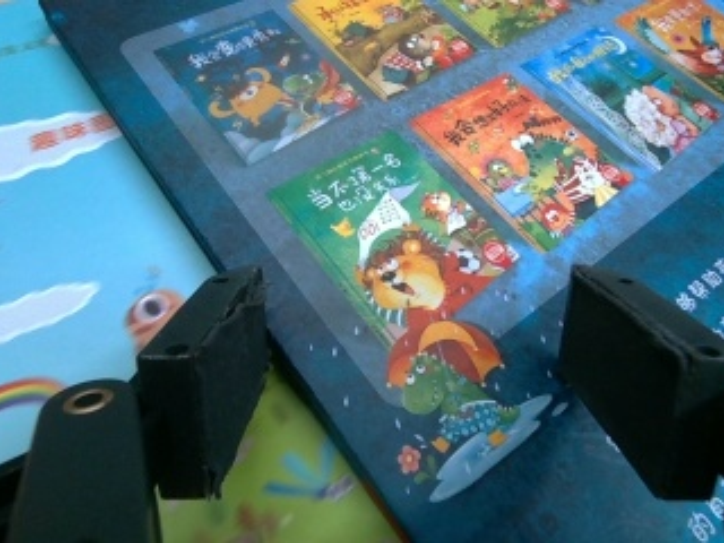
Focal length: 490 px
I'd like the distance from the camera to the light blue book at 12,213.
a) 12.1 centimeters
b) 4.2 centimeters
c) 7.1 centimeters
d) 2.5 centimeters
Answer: a
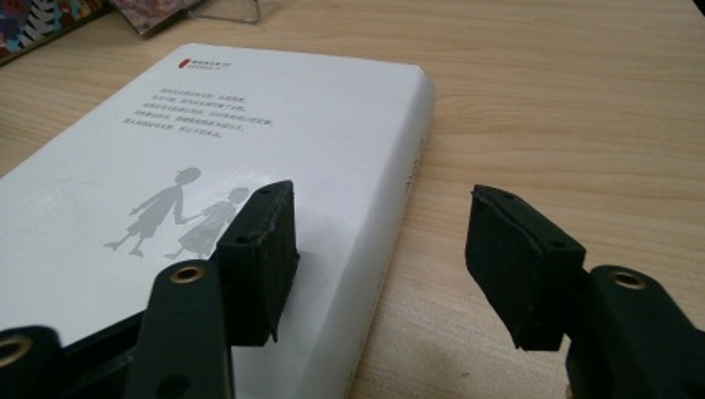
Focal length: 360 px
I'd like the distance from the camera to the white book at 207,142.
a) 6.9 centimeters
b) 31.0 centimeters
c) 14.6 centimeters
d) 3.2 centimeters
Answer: c
